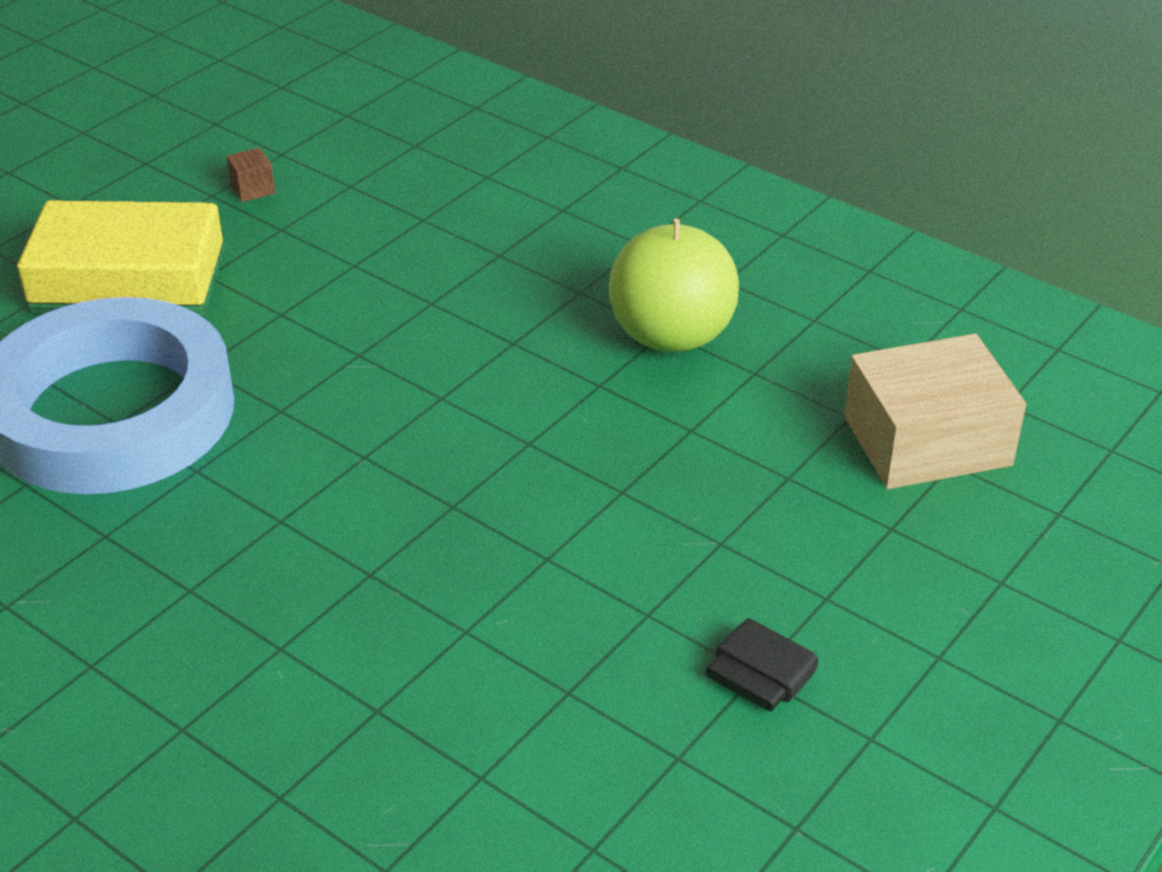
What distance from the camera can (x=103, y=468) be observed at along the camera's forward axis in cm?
76.6

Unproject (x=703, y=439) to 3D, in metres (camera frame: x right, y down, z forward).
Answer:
(0.055, 0.002, 0.802)

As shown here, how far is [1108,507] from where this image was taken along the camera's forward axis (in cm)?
76.9

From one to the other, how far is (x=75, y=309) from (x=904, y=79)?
1.730 feet

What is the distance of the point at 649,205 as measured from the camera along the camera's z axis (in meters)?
0.944

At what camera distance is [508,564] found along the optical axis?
2.435ft

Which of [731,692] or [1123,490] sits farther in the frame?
[1123,490]

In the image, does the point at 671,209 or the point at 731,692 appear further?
the point at 671,209

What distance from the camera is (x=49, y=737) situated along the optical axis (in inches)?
26.47

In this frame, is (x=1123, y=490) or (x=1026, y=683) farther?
(x=1123, y=490)

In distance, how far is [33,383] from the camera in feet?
2.684

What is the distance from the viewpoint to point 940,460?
0.775m

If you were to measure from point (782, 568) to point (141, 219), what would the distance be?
369 millimetres

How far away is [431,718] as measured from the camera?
2.230 ft

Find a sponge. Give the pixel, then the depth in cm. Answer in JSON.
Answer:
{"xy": [122, 254], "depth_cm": 85.8}

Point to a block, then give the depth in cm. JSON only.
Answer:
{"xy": [933, 410], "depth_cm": 76.2}

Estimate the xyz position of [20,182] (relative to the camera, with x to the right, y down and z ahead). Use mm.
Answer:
(-302, -136, 961)

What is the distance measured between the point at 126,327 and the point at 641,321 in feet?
0.788

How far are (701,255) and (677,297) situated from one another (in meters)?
0.024
